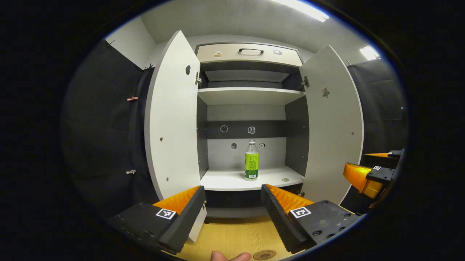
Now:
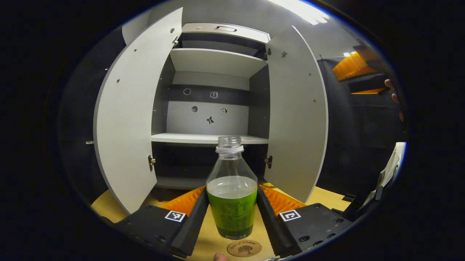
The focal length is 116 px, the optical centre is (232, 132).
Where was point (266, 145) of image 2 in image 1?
[301, 184]
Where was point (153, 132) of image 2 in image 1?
[200, 175]
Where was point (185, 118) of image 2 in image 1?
[226, 155]
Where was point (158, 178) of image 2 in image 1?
[206, 212]
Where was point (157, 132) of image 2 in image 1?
[203, 173]
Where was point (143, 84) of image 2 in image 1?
[185, 155]
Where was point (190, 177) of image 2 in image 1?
[234, 209]
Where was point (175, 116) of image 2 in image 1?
[216, 154]
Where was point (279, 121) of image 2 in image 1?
[314, 167]
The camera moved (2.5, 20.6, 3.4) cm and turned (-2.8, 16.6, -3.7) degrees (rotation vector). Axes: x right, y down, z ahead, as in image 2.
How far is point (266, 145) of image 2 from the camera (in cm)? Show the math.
Same point in image 1: (301, 184)
Lens distortion: too large to triangulate
Estimated depth ≈ 48.2 cm
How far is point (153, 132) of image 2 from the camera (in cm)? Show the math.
Same point in image 1: (200, 175)
Lens distortion: too large to triangulate
Estimated depth ≈ 39.4 cm
